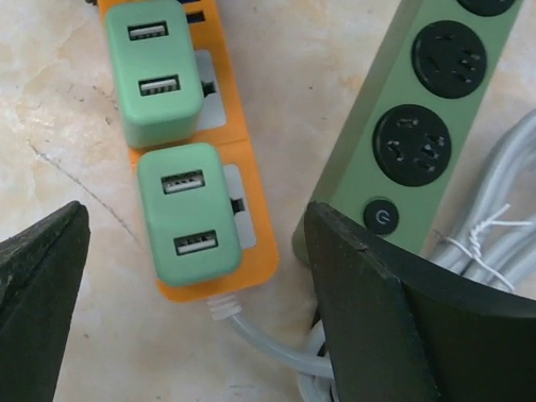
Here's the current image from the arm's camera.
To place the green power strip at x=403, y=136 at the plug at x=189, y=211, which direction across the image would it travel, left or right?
left
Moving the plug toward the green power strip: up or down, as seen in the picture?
up
